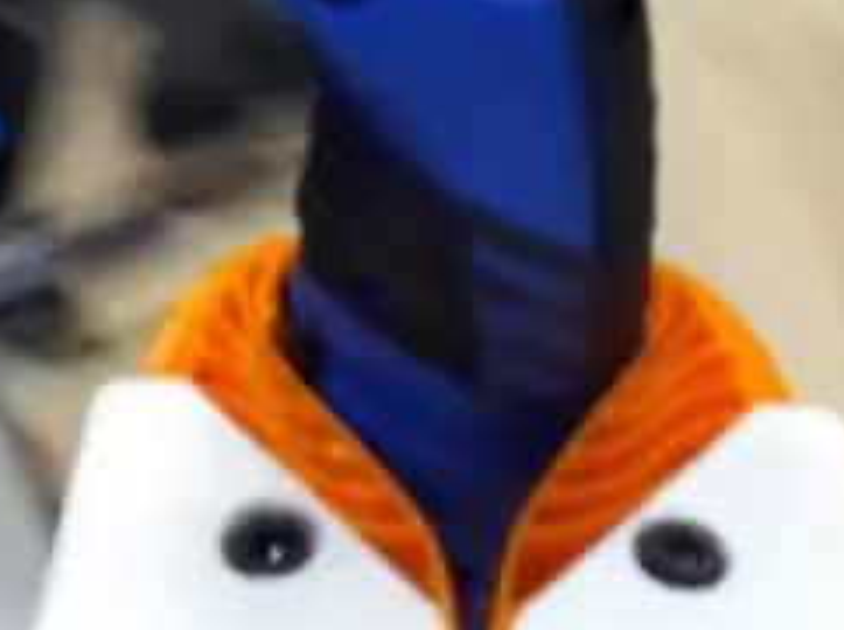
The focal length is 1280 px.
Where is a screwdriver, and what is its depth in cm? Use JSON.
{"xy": [471, 222], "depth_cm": 16.1}
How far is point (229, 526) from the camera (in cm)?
13.1
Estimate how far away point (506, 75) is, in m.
0.15
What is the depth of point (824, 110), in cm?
75.1
